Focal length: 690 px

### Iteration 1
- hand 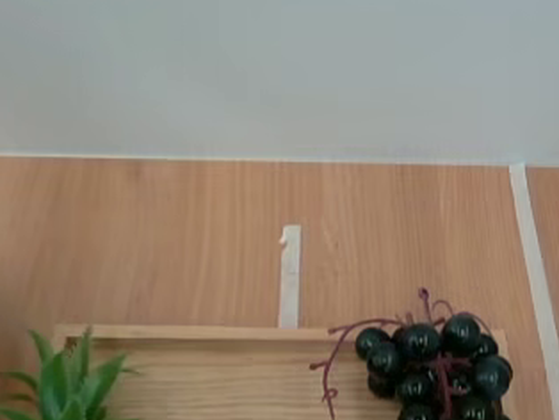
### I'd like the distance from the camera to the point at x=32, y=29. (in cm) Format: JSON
{"value_cm": 44.0}


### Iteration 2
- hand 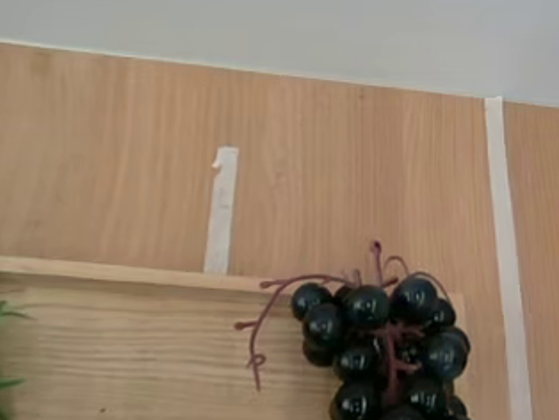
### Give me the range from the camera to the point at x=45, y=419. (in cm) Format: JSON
{"value_cm": 32.7}

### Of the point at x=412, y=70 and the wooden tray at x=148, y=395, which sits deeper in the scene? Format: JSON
{"value": "point at x=412, y=70"}

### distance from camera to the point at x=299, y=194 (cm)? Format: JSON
{"value_cm": 40.4}

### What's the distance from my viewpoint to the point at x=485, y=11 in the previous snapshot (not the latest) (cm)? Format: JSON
{"value_cm": 40.4}

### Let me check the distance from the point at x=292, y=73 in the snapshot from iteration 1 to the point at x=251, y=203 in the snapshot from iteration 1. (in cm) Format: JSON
{"value_cm": 9.5}

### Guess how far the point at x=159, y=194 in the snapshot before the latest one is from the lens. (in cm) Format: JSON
{"value_cm": 50.1}

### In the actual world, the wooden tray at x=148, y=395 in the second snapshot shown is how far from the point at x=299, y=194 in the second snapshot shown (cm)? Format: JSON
{"value_cm": 14.0}

